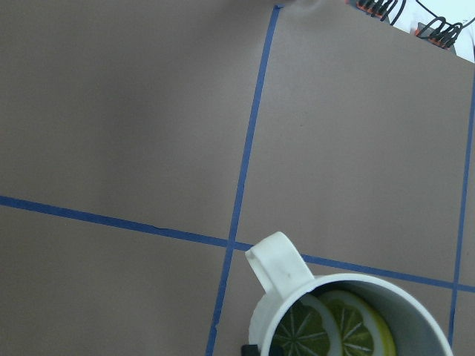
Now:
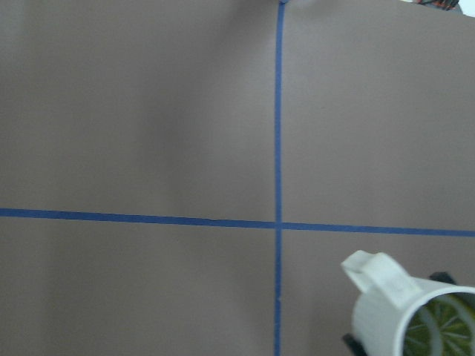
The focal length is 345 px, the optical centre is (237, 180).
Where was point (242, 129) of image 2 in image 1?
[210, 132]
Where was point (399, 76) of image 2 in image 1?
[384, 109]
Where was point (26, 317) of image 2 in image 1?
out of view
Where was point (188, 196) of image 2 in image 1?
[135, 195]
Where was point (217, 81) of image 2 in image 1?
[191, 75]
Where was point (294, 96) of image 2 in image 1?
[272, 108]
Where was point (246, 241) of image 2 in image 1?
[192, 256]
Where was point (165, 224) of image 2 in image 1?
[102, 223]
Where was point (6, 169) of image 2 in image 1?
out of view
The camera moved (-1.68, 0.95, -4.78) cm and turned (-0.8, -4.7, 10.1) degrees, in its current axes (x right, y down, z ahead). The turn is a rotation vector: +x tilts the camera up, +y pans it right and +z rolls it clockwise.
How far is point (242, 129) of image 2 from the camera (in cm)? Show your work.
In image 1: (210, 132)
Lens distortion: small
Without the rotation = (210, 132) rotated by (0.8, 4.7, -10.1) degrees = (230, 130)
Disparity in x = 230 − 242 = -12 px
Pixels from centre = 230 − 237 = -7 px
Depth = (focal length × move right − pixels from centre × move ahead) ÷ disparity = (345 × (-1.68) − (-7) × (-4.78)) ÷ (-12) = (-579.6 − 33.46) ÷ (-12) = -613.06 ÷ (-12) = 51.1 cm
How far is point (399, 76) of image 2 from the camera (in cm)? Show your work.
In image 1: (384, 109)
Lens distortion: small
Without the rotation = (384, 109) rotated by (0.8, 4.7, -10.1) degrees = (403, 73)
Disparity in x = 403 − 399 = 4 px, too small to triangulate
Estimated depth ≈ 58.6 cm
